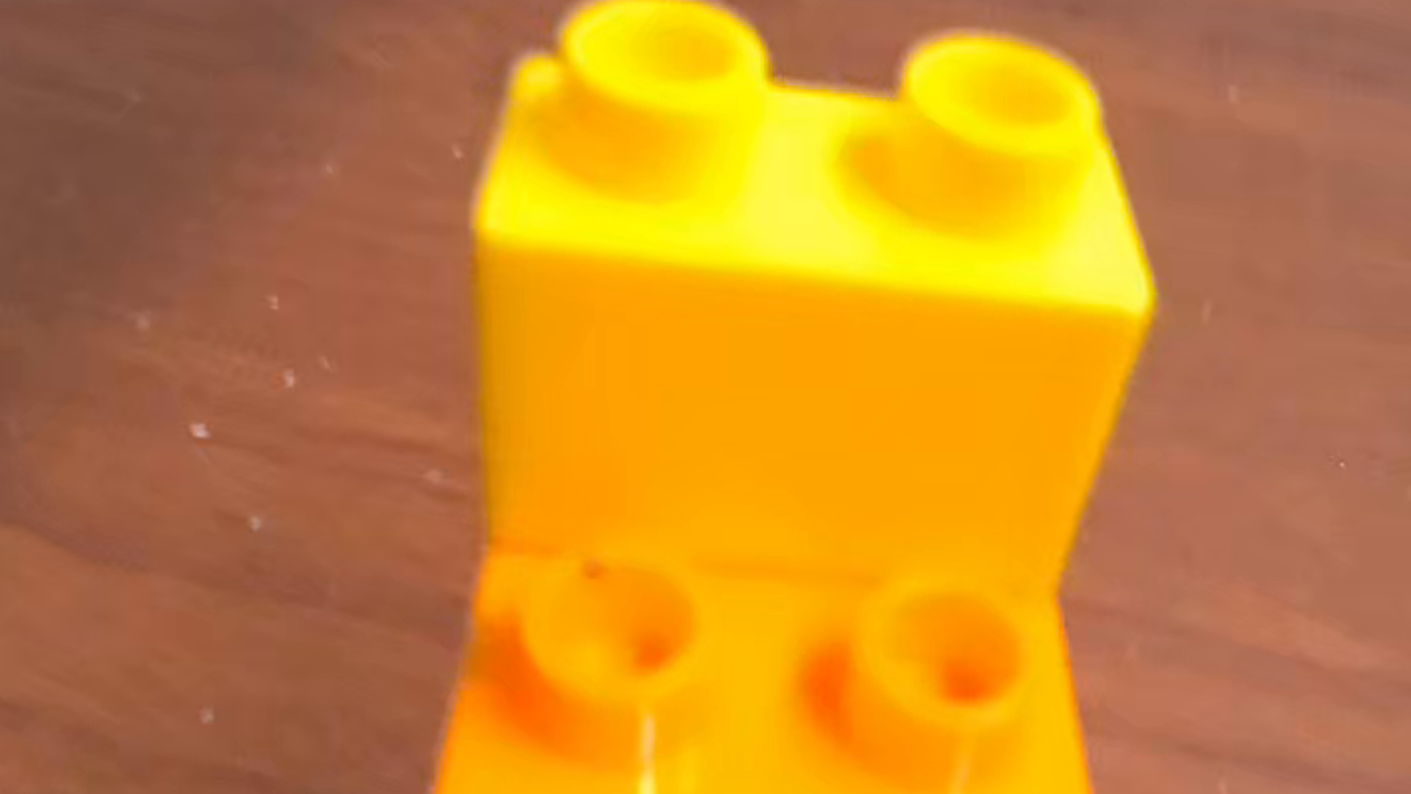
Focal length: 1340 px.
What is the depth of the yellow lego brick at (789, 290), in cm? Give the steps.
True size ≈ 3.7 cm
Edge pixels: (477, 259), (1144, 327)
Size in pixels = √((1144 - 477)² + (327 - 259)²) = 670 px
Depth = focal length · true size / size in pixels = 1340 · 3.7 / 670 = 7.4 cm
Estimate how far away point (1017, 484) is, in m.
0.08
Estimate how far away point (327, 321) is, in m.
0.18
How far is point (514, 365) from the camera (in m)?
0.08
